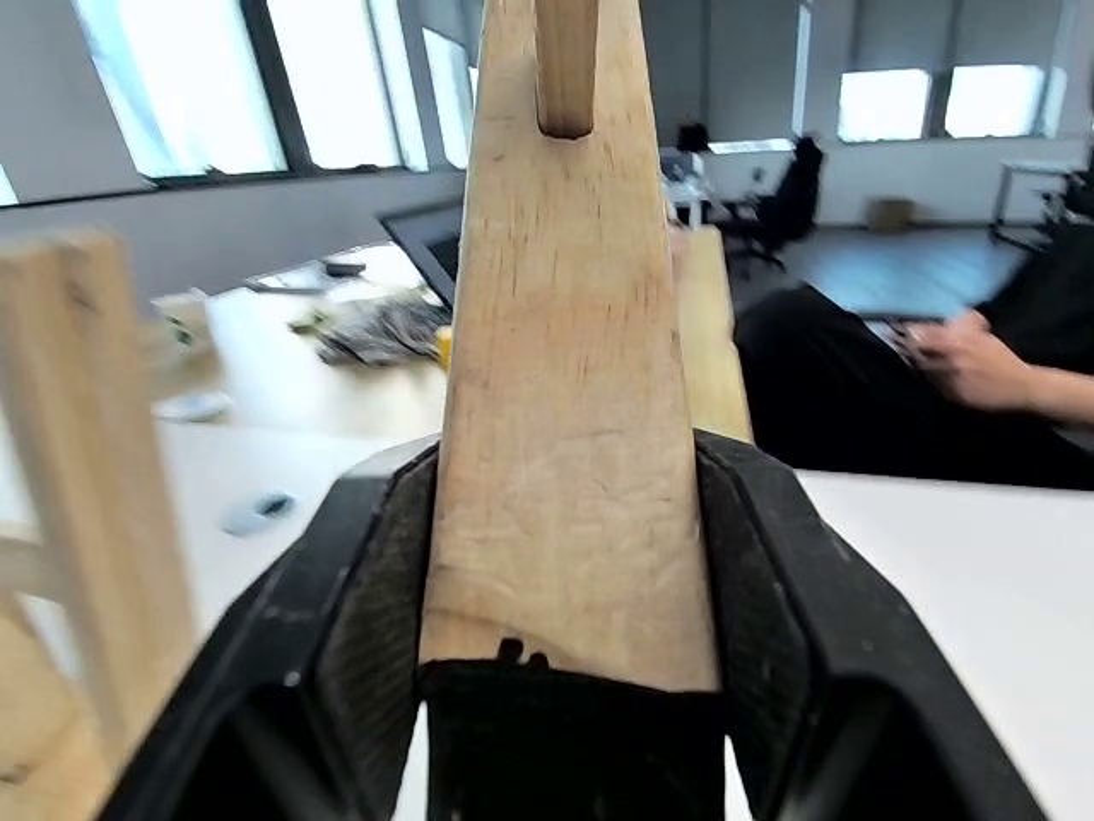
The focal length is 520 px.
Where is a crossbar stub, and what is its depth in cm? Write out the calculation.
Position in the image: (564, 62)
Edge pixels: (537, 70), (594, 70)
Apparent size = 594 - 537 = 57 px
Actual size ≈ 1.1 cm
Distance from the camera = focal length × actual size / apparent size = 520 × 1.1 / 57 = 10.0 cm
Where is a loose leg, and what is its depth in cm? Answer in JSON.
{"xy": [573, 428], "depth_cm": 8.6}
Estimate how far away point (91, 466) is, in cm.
15.5
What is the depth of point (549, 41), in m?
0.102
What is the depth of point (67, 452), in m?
0.149
